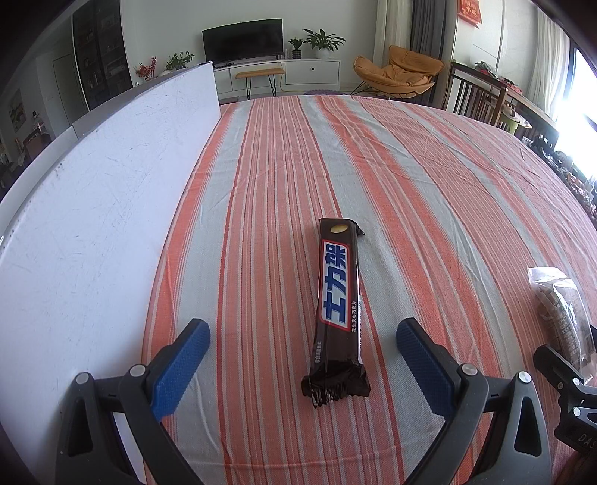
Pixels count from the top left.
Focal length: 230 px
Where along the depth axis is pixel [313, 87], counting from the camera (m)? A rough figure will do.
2.00 m
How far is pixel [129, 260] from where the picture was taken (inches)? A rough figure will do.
4 in
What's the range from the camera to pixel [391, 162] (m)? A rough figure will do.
0.21 m
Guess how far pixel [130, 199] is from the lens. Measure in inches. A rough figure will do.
4 in
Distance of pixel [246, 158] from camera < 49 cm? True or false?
true
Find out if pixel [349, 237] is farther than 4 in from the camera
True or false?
true
